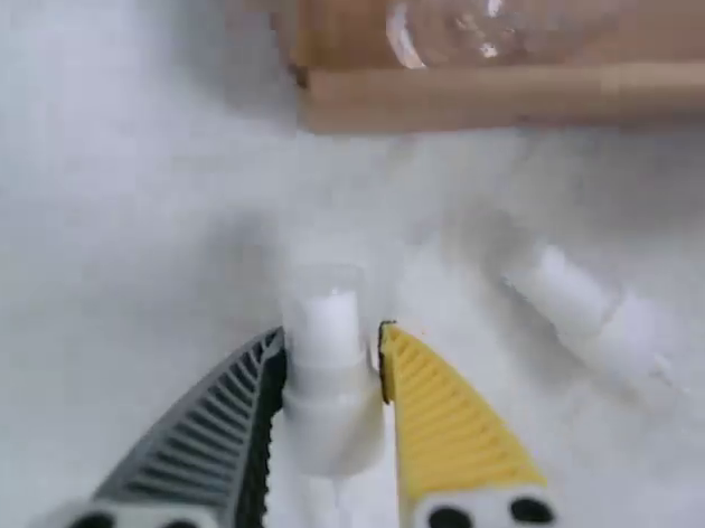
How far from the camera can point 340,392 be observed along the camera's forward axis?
0.116 metres

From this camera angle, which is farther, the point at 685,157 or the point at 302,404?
the point at 685,157

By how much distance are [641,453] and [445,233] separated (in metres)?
0.105

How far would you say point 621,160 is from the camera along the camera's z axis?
16.8 cm

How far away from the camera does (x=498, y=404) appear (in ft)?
0.574

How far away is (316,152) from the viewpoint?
0.162m

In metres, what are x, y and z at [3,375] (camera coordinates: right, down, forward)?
(-0.119, 0.038, 0.172)

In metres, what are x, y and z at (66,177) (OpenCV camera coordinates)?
(-0.092, -0.028, 0.163)

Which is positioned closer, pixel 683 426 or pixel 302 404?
pixel 302 404

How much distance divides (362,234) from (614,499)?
0.129 m

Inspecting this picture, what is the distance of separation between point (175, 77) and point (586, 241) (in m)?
0.144

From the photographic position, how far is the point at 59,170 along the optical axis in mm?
162

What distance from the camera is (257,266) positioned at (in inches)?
6.46

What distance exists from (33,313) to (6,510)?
7.4 cm

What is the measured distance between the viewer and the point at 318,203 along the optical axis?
164mm

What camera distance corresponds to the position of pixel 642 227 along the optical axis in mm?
171

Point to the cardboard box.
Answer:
(496, 99)

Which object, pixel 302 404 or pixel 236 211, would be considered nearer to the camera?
pixel 302 404
